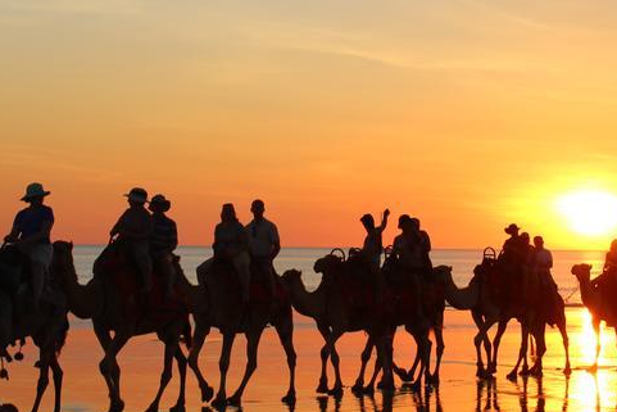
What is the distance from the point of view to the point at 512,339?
3998cm

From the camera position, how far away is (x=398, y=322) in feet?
82.1

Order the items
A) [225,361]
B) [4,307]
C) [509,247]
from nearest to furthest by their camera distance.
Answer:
[4,307], [225,361], [509,247]

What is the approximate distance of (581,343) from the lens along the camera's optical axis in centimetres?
4032

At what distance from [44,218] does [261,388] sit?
22.3ft

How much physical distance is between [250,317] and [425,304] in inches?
181

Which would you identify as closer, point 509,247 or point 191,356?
point 191,356

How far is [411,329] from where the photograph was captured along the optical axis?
25.5 m

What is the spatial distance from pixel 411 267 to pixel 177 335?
590 centimetres

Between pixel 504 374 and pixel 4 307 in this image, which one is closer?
pixel 4 307

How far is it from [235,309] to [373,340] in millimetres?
3677

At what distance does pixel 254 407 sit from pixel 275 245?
2.30 meters

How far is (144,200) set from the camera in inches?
787

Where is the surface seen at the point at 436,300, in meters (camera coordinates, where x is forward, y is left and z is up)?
(26.49, -2.10, -1.56)

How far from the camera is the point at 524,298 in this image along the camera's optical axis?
2803 cm

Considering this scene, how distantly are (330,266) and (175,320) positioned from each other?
4647 millimetres

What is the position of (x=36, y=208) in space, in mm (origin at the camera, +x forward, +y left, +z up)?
(18722, 3123, -30)

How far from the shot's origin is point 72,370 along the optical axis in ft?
90.5

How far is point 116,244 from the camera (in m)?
20.1

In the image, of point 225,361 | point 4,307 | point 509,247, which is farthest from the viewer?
point 509,247

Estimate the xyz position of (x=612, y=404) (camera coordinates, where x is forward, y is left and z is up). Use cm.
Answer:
(2207, -417, -273)

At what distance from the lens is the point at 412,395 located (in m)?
23.9

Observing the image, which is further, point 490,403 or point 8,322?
point 490,403
